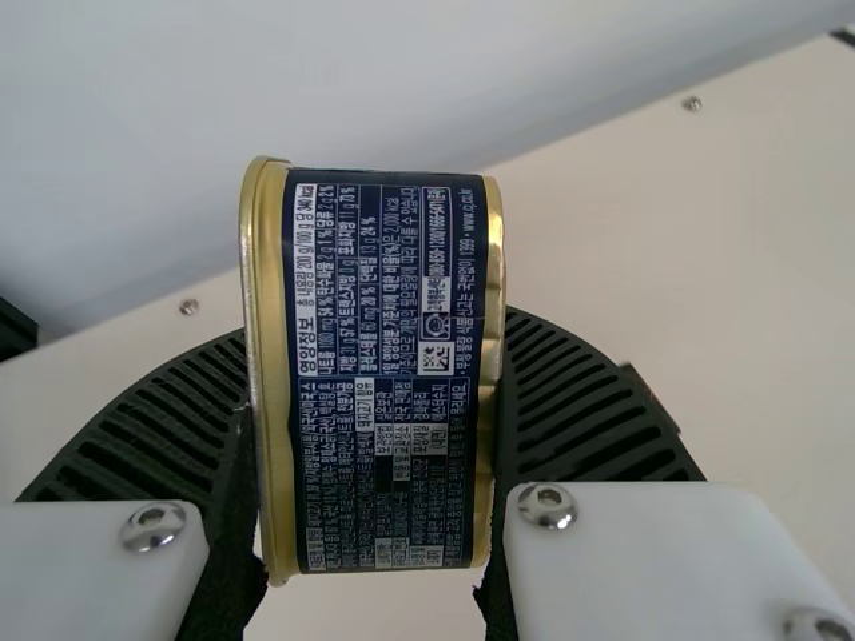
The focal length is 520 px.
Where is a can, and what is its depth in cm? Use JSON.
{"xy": [372, 270], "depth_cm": 9.4}
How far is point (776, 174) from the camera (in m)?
0.379
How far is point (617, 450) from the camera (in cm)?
8.6
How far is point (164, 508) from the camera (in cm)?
6.8
